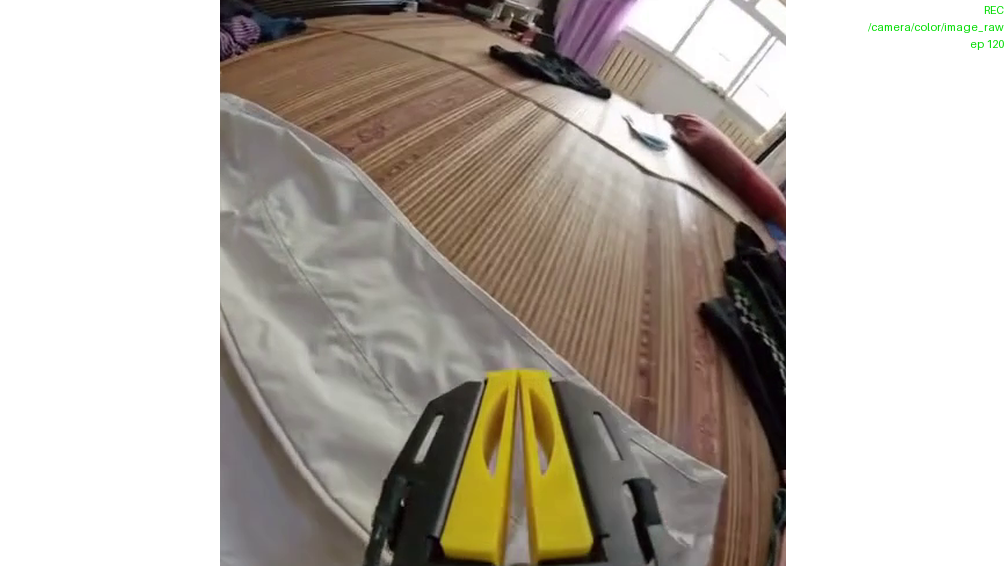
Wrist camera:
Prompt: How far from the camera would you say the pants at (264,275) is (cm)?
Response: approximately 28.5 cm

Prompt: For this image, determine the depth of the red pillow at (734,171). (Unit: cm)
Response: approximately 112.7 cm

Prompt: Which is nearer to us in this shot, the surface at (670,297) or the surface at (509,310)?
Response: the surface at (509,310)

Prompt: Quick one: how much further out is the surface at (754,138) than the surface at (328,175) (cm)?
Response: approximately 278.8 cm

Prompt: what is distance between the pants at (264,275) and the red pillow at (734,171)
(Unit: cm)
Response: approximately 154.0 cm

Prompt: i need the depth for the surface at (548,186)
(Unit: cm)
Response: approximately 58.9 cm

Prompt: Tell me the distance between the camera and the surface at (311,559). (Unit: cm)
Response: approximately 15.6 cm

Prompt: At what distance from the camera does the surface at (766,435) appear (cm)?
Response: approximately 37.4 cm

